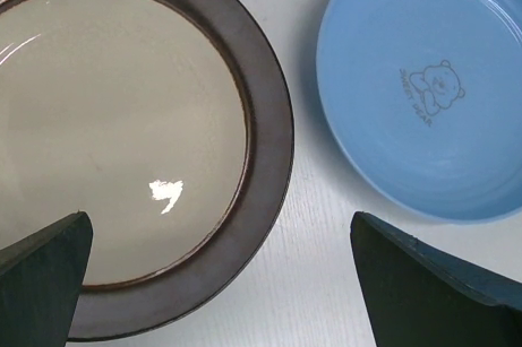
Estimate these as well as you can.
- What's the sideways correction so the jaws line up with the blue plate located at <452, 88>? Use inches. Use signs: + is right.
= 6.5
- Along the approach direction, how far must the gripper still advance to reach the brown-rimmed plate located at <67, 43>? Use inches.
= 5.5
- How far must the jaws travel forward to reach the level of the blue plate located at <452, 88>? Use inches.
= 6.6
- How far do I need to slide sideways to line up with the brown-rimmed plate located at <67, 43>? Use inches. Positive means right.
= -3.6
